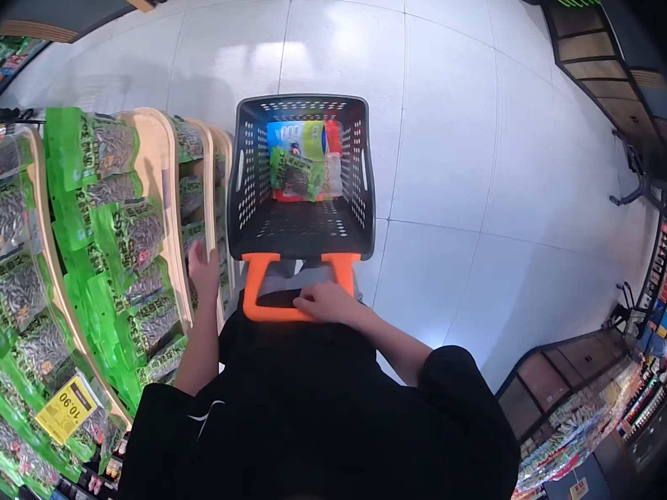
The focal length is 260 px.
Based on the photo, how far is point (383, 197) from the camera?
4.150 feet

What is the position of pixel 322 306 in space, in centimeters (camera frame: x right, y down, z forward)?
(-1.9, 10.0, 44.7)

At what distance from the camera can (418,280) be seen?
150.1cm

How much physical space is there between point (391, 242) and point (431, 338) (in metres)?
0.851

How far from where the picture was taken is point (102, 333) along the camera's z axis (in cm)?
40.1

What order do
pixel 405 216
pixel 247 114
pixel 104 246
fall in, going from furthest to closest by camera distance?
pixel 405 216 > pixel 247 114 > pixel 104 246

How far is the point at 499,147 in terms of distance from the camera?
1239 mm

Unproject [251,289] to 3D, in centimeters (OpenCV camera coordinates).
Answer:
(-18.0, 8.7, 54.2)

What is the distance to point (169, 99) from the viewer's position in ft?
3.277

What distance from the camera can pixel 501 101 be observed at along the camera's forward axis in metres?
1.150

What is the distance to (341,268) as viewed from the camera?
62.2 centimetres

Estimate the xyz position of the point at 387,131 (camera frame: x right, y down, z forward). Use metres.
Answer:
(0.268, -0.578, 1.144)

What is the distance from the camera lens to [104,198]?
40.9 centimetres

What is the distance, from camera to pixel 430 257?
1.443 m

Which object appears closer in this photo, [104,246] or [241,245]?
[104,246]

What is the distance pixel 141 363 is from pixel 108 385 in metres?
0.200

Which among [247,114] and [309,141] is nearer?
[247,114]

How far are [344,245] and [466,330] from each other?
4.895 feet

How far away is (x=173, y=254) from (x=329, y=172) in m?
0.673

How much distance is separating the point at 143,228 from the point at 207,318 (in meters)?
0.259

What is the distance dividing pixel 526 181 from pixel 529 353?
6.303 ft

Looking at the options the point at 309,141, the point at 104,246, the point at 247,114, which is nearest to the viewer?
the point at 104,246

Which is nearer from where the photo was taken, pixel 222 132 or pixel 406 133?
pixel 222 132
